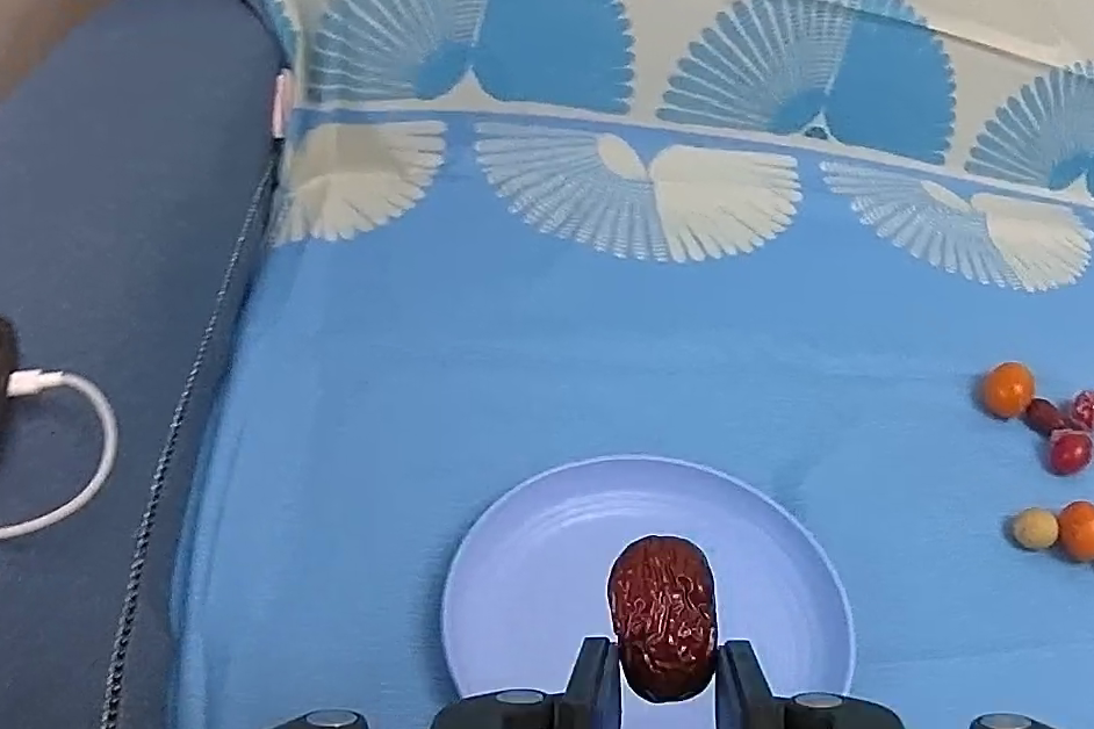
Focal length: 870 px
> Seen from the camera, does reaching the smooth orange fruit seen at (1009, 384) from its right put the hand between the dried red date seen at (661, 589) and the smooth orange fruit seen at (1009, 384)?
no
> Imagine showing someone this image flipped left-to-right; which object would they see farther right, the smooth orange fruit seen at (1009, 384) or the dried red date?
the dried red date
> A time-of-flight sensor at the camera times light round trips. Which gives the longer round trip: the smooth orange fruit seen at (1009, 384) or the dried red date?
the smooth orange fruit
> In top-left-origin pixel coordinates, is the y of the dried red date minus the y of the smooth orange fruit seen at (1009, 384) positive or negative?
positive
